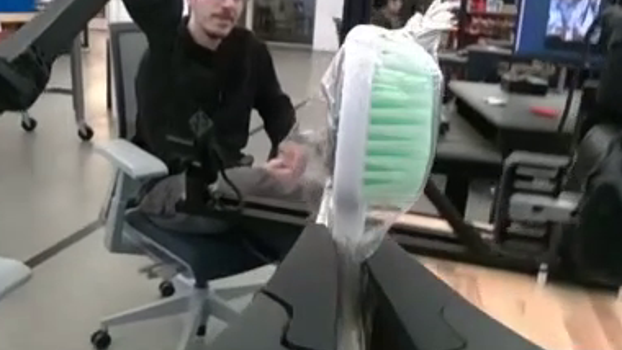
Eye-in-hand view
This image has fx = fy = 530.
Find the depth of the seated person at (x=207, y=74). Measure in meters. Just the number.
Answer: 1.63
Does the gap between the lens and the spot at (x=84, y=54) exceed 4 m?
Answer: Yep
depth from camera for the spot at (x=179, y=309)
Measure in meters. Just the number.
Answer: 1.96
Taking the spot at (x=297, y=329) as the reference, how far behind it is the spot at (x=174, y=265) in depth? Measure in meters. Just the number.
Answer: 1.57
How much distance lies between the seated person at (x=207, y=74) and the spot at (x=92, y=336), point to point? Measure in meters. Just the number.
Answer: 1.07
Please report the distance between the lens and the spot at (x=92, y=336). Measure in meters. Just the number.
Answer: 1.94
The spot at (x=305, y=206) or the spot at (x=23, y=53), which one's closer?
Answer: spot at (x=23, y=53)
Can you measure the spot at (x=179, y=309) to the spot at (x=297, y=329)? Measure in meters. Just the number.
Answer: 2.02
